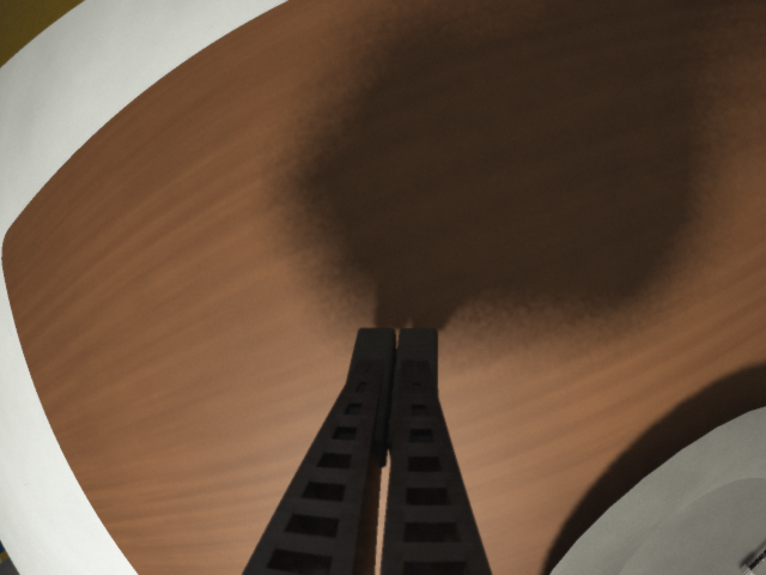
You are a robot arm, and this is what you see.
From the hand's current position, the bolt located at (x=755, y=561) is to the right.
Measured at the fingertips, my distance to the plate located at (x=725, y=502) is 5.8 inches.
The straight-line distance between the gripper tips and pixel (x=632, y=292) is 2.9 inches.
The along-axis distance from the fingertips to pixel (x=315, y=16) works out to 2.3 inches.
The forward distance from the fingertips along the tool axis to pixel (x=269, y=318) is 0.5 inches.
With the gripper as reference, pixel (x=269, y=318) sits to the left.
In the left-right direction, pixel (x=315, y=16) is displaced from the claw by 1.2 inches to the left.
